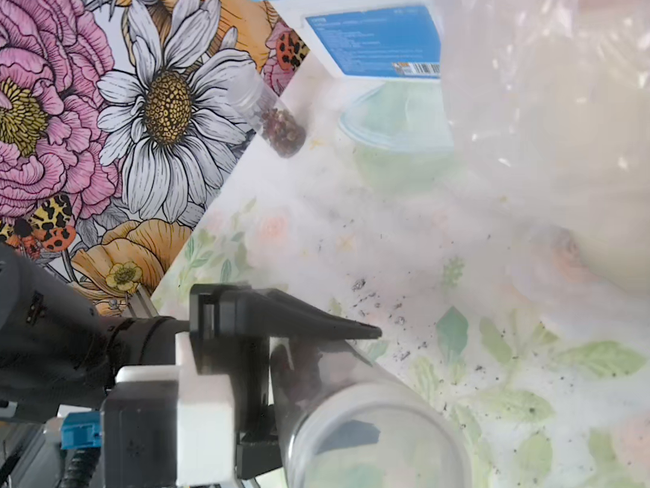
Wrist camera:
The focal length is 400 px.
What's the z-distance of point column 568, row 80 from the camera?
Looks like 156 millimetres.
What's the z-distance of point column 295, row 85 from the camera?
Looks like 715 millimetres.
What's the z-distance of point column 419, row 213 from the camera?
Looks like 477 millimetres.
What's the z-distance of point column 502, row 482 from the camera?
Looks like 321 millimetres.
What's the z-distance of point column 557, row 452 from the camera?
Looks like 314 millimetres.
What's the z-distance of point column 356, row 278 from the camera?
Looks like 483 millimetres.
